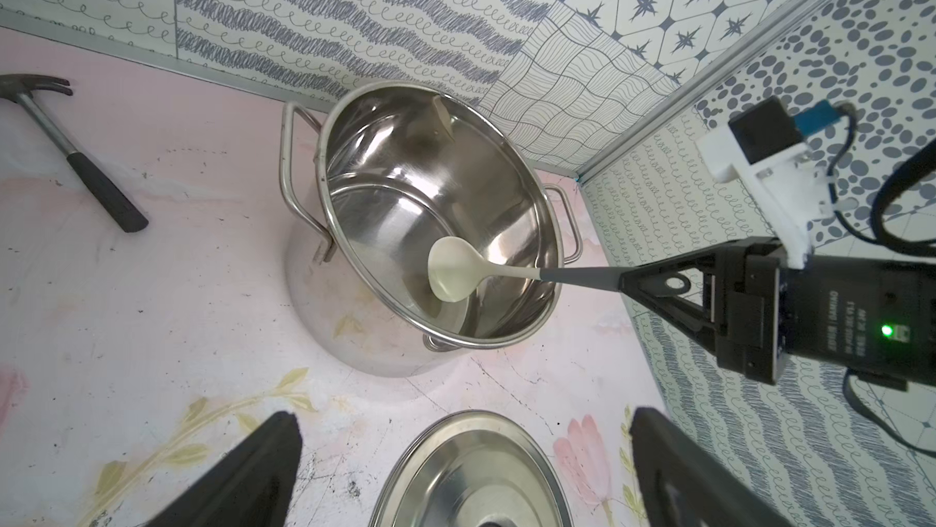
How should I move, left or right, to get my gripper in line with the steel pot at [421, 174]?
left
From the tips of the fingers, how far forward along the approach axis is the steel pot at [421, 174]?
40.3 cm
Which side would I find the black grip at [124, 213] on relative to my fingers, left or right?
left
Along the approach vector, what's the offset from the TCP to the black grip at [124, 213]?
22.2 cm
How far is the spoon at [459, 267] from where the fingertips are?
35.7 cm
